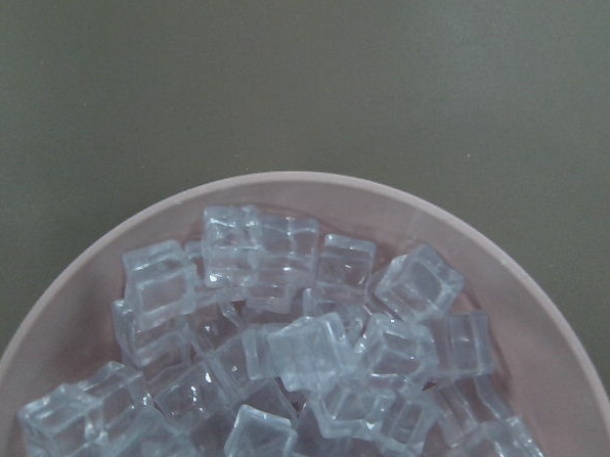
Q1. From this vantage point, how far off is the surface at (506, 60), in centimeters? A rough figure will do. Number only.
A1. 27

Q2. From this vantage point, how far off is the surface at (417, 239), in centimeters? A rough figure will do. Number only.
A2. 18

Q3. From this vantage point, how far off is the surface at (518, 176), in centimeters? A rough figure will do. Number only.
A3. 25

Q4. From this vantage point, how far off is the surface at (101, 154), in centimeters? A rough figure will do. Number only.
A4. 27

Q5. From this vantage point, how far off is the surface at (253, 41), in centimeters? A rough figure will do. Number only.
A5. 28

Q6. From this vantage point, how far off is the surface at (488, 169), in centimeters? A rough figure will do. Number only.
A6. 26

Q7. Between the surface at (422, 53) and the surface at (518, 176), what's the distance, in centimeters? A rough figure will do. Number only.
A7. 9

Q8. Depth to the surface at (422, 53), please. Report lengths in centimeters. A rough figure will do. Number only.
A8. 27

